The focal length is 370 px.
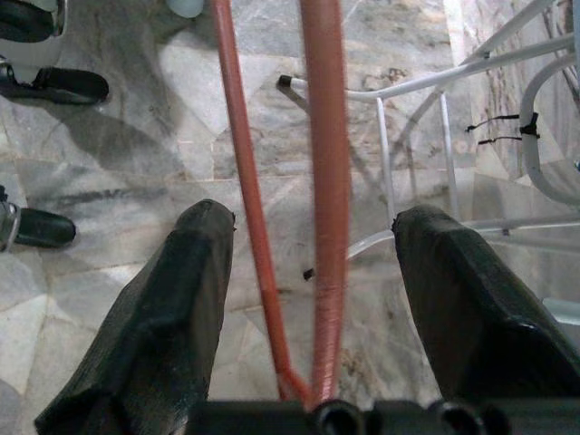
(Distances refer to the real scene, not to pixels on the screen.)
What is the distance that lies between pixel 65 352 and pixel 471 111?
121.0 cm

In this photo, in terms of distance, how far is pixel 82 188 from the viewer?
0.719m

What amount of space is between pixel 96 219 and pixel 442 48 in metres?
1.021

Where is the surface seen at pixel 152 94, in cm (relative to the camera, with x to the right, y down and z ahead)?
(-29.0, -24.8, 76.2)

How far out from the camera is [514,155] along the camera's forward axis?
1155mm

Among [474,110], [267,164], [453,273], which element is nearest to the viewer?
[453,273]

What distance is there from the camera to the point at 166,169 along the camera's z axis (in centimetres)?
76.9

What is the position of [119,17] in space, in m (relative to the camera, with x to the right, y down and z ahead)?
(-0.350, -0.398, 0.736)

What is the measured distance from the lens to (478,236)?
0.076 m

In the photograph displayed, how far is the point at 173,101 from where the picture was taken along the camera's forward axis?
0.776m

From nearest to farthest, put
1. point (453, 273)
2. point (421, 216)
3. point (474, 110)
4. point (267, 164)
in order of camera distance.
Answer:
point (453, 273)
point (421, 216)
point (267, 164)
point (474, 110)

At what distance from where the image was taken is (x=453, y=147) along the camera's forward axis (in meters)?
1.059

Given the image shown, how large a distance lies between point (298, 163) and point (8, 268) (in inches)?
24.94

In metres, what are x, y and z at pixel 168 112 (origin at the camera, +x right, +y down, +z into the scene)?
(-0.261, -0.213, 0.772)

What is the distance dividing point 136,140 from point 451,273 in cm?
78.2

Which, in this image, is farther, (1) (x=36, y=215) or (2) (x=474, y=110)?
(2) (x=474, y=110)

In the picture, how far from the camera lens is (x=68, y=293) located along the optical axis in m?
0.719

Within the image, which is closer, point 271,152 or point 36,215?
point 36,215

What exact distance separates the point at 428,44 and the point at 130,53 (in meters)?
0.791

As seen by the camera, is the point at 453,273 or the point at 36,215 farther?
the point at 36,215

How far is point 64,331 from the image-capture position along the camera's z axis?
0.718 m

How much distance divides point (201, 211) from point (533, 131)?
741mm

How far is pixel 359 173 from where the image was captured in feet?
3.105
